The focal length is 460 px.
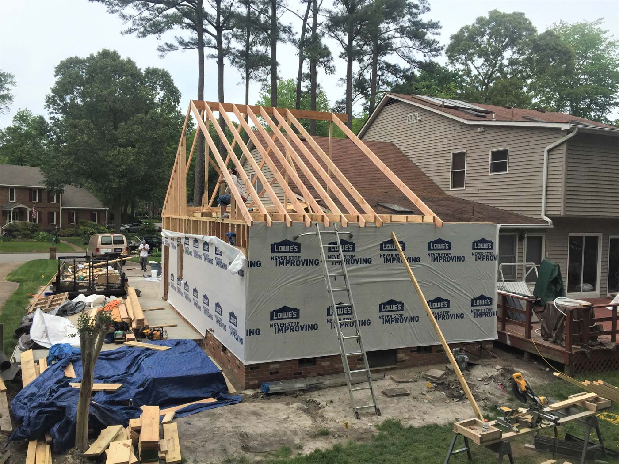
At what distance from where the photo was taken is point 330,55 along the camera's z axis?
2911cm

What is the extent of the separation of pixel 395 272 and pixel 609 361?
4.56 meters

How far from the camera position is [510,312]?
10977 millimetres

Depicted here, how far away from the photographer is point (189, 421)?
6.57m

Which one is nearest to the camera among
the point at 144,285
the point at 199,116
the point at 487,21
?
the point at 199,116

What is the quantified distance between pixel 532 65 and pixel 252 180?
28.3m

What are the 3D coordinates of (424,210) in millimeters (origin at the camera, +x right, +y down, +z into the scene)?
(2340, -445, 9359)

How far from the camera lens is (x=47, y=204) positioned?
44375 millimetres

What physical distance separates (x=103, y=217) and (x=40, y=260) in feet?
85.4

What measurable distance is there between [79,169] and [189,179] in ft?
41.7

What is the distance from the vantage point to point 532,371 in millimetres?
8961

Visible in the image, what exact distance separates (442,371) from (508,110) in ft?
45.7

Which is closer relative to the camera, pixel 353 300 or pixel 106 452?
pixel 106 452

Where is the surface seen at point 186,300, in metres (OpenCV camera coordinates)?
(-3.37, 1.88, 12.61)

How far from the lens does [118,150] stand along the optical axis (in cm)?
3625

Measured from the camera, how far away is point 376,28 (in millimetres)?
29906

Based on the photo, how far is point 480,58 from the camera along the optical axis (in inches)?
1463

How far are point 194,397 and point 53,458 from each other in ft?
7.19

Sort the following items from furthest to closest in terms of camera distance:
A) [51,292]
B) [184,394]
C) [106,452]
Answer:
[51,292] → [184,394] → [106,452]

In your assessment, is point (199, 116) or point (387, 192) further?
point (387, 192)

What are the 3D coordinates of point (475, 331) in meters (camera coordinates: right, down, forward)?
(3.50, 2.10, 9.70)

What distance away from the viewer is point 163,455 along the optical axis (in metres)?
5.54
